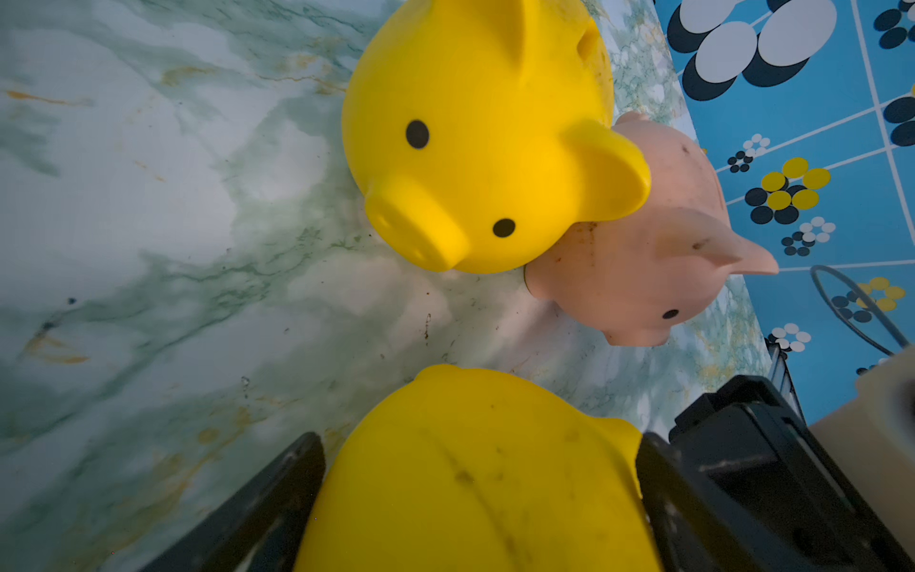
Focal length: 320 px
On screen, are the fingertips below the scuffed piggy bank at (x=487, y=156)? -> Yes.
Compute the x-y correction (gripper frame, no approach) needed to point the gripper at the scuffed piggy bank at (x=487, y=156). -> Aligning the claw with the scuffed piggy bank at (x=487, y=156) in gripper coordinates takes 0.004 m to the right and 0.073 m up.
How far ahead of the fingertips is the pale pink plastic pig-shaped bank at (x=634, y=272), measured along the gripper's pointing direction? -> The pale pink plastic pig-shaped bank at (x=634, y=272) is 0.071 m ahead.
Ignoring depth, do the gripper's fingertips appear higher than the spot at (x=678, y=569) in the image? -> Yes.
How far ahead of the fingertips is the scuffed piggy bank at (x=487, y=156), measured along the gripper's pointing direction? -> The scuffed piggy bank at (x=487, y=156) is 0.037 m ahead.
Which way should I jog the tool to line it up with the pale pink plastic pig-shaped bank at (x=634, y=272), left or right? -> From what I can see, right.
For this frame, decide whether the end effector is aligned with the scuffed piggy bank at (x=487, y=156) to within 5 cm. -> No
